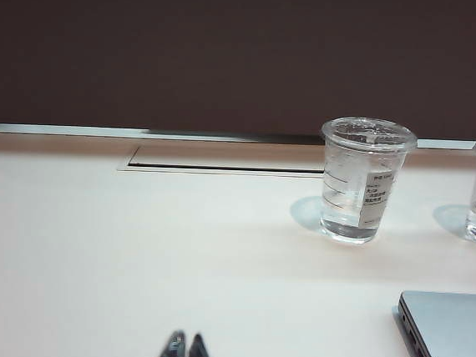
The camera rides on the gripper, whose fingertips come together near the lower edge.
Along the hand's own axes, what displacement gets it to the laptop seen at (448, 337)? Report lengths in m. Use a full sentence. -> Measured from the fingertips in the end effector's frame, the laptop seen at (448, 337) lies 0.176 m to the right, 0.153 m down and 0.137 m forward.
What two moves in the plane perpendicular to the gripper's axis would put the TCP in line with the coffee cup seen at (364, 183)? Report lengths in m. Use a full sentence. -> The alignment correction needed for the coffee cup seen at (364, 183) in the gripper's own frame is 0.149 m to the right and 0.097 m down.
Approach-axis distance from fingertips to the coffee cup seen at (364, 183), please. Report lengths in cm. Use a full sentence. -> The approach-axis offset between the TCP and the coffee cup seen at (364, 183) is 28.3 cm.
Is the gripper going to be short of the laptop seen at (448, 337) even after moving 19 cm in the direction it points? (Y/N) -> N
